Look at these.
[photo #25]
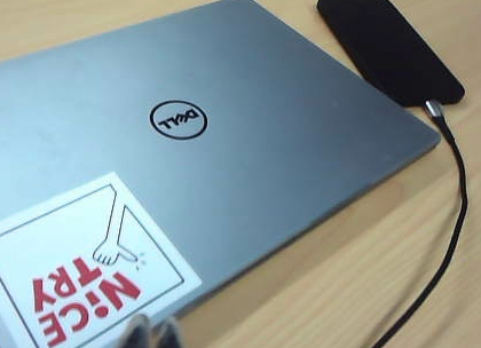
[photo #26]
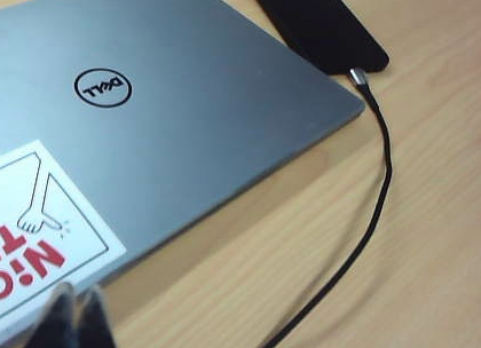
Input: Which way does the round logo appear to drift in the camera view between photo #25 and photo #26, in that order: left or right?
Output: left
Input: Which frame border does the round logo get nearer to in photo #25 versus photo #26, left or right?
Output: right
